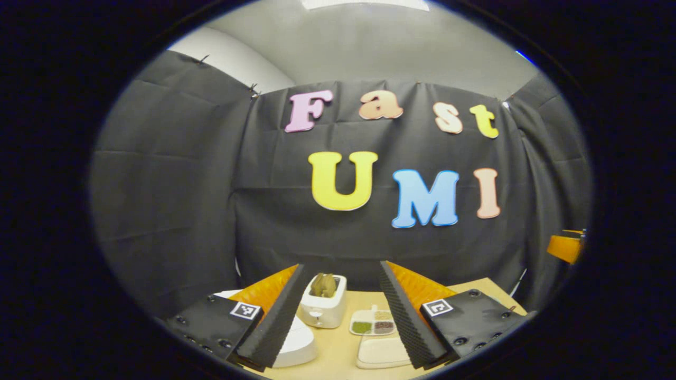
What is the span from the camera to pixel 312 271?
84.3 centimetres

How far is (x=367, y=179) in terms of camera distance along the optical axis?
0.835 meters

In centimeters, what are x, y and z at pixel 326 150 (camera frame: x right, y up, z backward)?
(-7.2, 25.9, -87.7)

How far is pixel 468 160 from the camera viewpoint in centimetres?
70.9

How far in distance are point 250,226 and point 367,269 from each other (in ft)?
2.429

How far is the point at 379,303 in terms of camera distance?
1.956ft

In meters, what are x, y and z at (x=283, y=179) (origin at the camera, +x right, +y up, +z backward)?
(-0.313, 0.081, -0.898)

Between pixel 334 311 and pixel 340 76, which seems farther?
pixel 340 76

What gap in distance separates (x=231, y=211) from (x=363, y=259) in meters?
0.841

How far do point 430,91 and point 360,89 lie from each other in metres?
0.470

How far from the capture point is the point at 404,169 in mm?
800

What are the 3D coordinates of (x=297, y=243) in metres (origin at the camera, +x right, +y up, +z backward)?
(-0.232, -0.317, -0.862)

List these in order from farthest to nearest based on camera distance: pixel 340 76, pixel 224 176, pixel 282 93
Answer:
pixel 340 76 → pixel 282 93 → pixel 224 176

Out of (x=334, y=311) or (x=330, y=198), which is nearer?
(x=334, y=311)

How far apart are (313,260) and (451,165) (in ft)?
3.117

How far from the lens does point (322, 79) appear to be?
6.249ft

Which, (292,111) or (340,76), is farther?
(340,76)

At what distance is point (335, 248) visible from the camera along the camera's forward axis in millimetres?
834

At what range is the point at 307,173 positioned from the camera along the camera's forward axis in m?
0.883

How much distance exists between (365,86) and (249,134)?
2.759ft

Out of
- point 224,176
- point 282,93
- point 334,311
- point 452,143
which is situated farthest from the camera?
point 282,93

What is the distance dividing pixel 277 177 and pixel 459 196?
1.003 m

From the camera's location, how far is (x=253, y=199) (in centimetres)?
91.2
